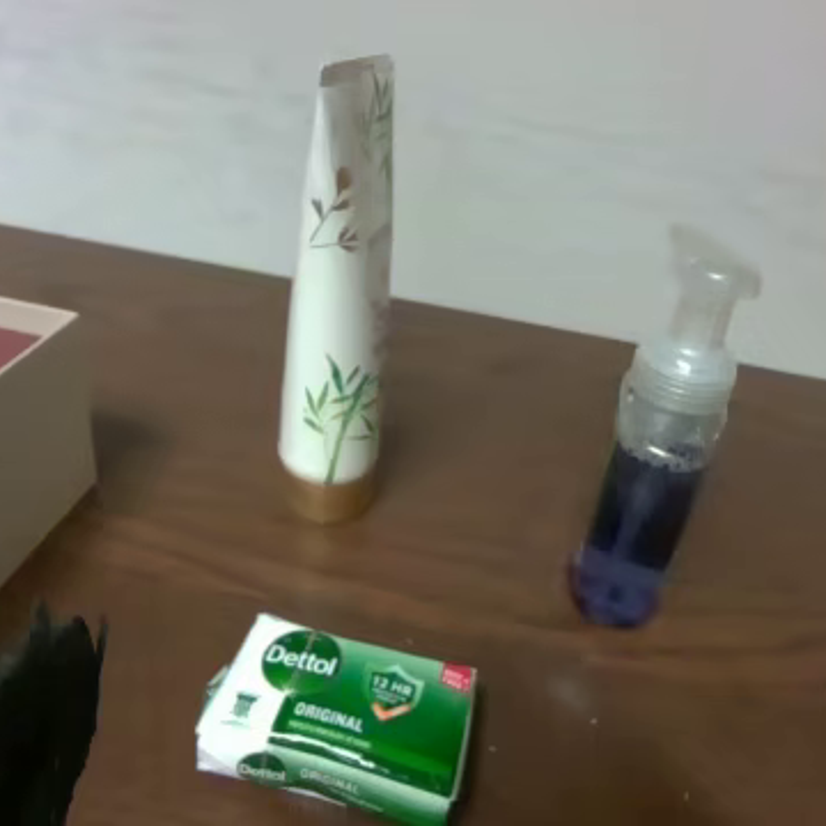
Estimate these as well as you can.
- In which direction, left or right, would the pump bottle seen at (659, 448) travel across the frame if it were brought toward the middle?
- Left.
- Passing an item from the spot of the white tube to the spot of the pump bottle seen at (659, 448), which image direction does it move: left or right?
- Right.
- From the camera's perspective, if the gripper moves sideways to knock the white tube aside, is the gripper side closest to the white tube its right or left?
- Left.
